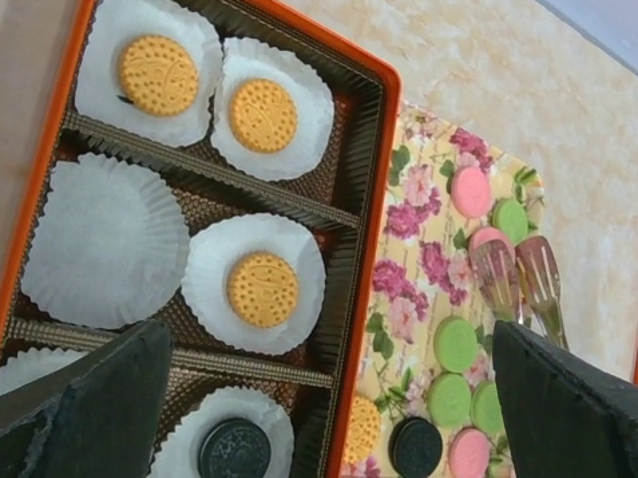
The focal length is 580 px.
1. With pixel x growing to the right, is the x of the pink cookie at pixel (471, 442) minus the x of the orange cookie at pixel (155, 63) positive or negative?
positive
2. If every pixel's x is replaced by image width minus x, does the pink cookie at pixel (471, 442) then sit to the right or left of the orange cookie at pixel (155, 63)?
left
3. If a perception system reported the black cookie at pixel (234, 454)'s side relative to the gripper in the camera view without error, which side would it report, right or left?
left
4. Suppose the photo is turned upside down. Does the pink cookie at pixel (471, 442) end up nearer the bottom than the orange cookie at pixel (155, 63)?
no
